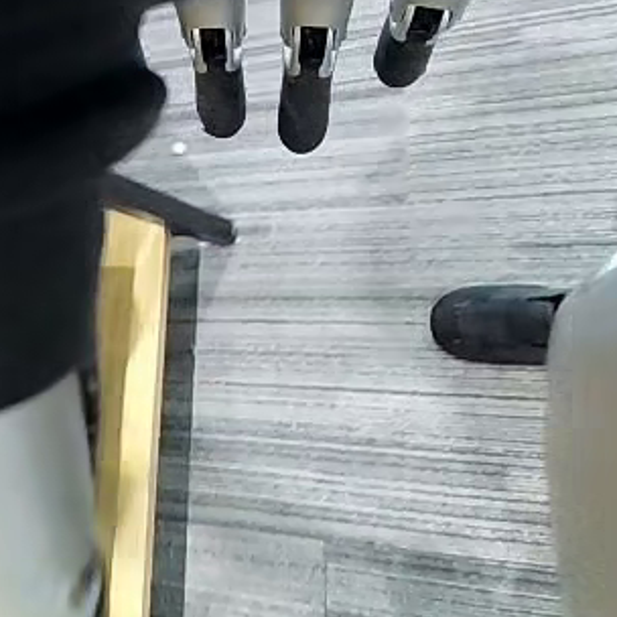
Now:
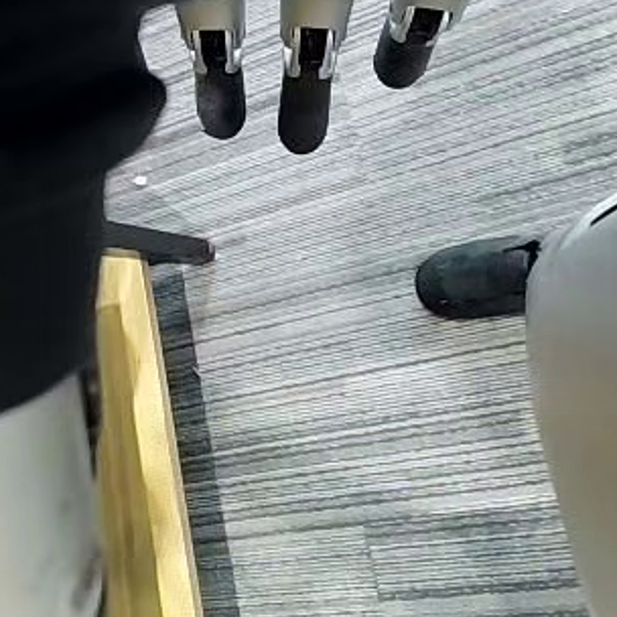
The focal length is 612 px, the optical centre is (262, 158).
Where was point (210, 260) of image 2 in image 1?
[230, 243]
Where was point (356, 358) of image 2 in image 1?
[353, 374]
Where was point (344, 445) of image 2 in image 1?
[322, 457]
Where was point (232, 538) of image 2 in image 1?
[192, 521]
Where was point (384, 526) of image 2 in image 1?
[345, 547]
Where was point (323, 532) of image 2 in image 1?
[283, 538]
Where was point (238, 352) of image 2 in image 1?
[238, 339]
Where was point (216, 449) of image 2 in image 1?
[195, 430]
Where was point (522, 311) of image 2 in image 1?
[535, 369]
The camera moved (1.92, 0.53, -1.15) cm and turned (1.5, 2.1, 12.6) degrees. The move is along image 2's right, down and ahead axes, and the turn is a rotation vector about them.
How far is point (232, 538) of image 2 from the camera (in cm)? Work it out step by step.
In image 1: (192, 521)
Lens distortion: small
Corrected for the turn = (192, 521) rotated by (-1.5, -2.1, -12.6) degrees = (252, 553)
Parallax in x = 252 − 232 = 20 px
Pixels from centre = 252 − 262 = -10 px
Depth = (focal length × move right − pixels from centre × move ahead) / parallax = (612 × 1.92 − (-10) × (-1.15)) / 20 = (1175.04 − 11.5) / 20 = 1163.54 / 20 = 58.2 cm
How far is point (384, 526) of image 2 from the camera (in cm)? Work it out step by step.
In image 1: (345, 547)
Lens distortion: small
Corrected for the turn = (345, 547) rotated by (-1.5, -2.1, -12.6) degrees = (409, 541)
Parallax in x = 409 − 384 = 25 px
Pixels from centre = 409 − 262 = 147 px
Depth = (focal length × move right − pixels from centre × move ahead) / parallax = (612 × 1.92 − 147 × (-1.15)) / 25 = (1175.04 − (-169.05)) / 25 = 1344.09 / 25 = 53.8 cm
